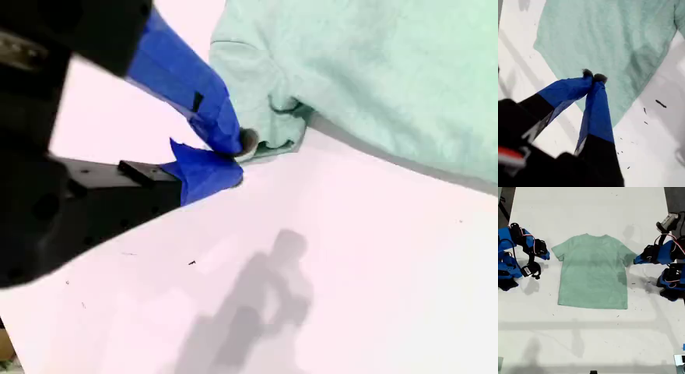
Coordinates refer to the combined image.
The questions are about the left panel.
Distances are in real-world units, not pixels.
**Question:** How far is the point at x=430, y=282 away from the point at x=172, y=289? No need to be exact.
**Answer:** 133 millimetres

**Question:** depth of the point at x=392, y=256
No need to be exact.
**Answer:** 143 millimetres

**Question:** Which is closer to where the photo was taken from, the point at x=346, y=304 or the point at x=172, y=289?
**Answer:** the point at x=346, y=304

